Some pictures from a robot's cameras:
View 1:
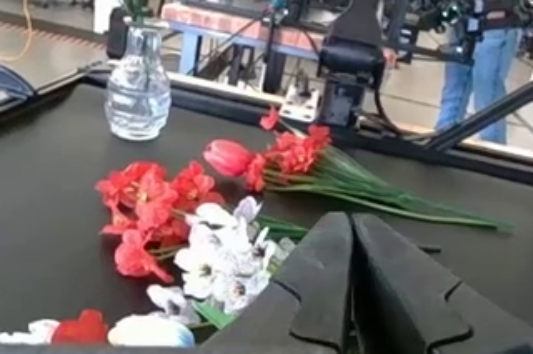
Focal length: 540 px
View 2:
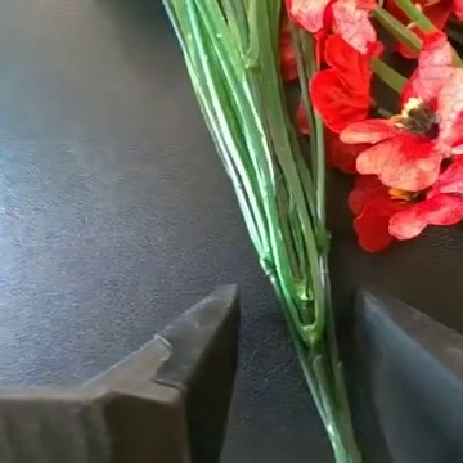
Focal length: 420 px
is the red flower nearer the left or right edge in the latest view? Right.
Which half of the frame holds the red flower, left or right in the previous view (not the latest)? Left.
